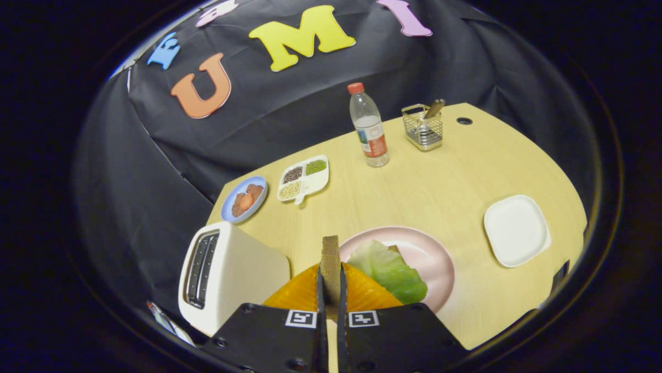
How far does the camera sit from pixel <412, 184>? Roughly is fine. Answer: 36 centimeters
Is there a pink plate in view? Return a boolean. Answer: true
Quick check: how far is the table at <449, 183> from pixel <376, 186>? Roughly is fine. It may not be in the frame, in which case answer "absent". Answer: 17 centimeters
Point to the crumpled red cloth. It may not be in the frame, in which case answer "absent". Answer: absent
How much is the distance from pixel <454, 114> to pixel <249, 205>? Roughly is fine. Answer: 81 centimeters
